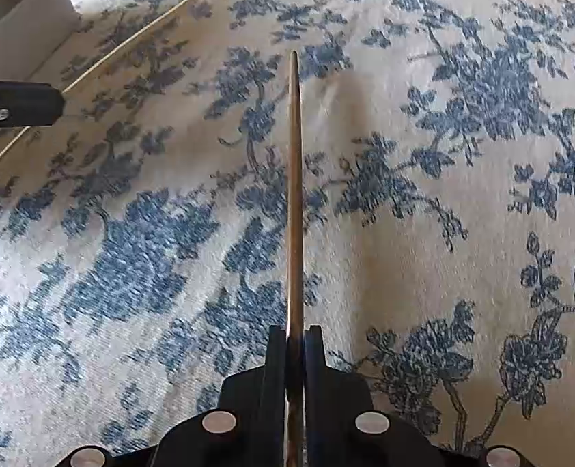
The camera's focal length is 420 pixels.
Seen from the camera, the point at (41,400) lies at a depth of 13.2 centimetres.
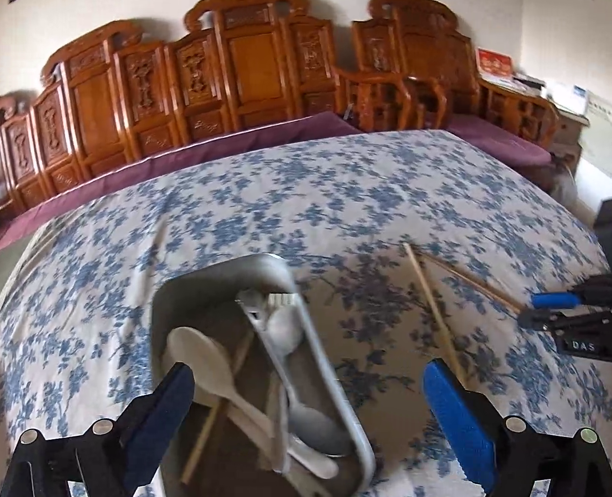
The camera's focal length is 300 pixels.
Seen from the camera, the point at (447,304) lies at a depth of 26.8 centimetres.
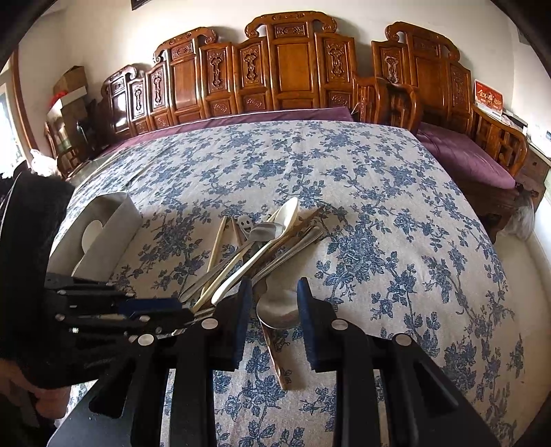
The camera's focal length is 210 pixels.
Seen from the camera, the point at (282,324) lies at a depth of 16.5 centimetres.
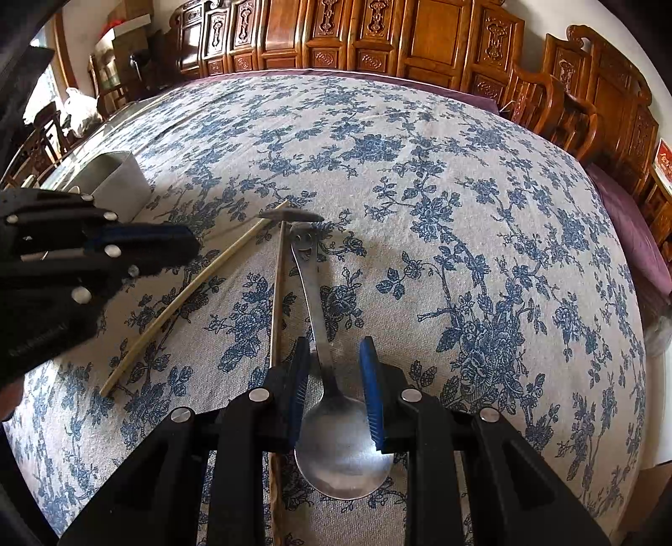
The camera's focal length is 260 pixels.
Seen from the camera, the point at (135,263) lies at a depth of 8.4 centimetres.
